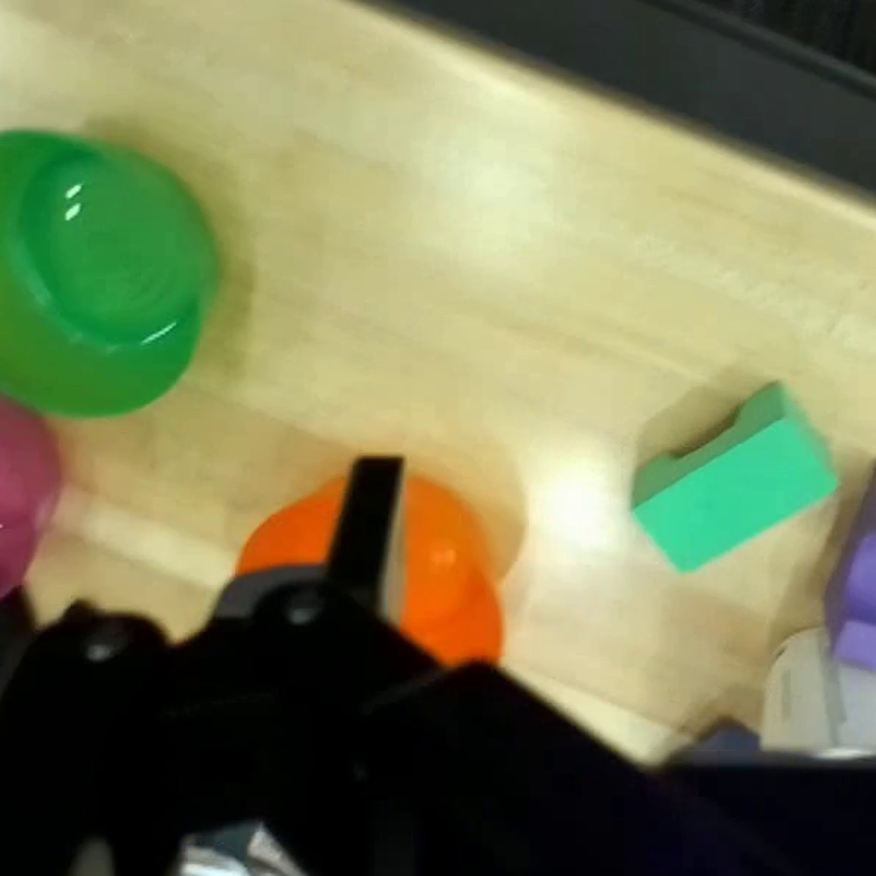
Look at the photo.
Which side of the image, right or left, is nearer to the green block located at (717, 493)?
Options: right | left
right
Because of the green block located at (717, 493), which side of the frame is the safe lane, right or left?
Options: right | left
left
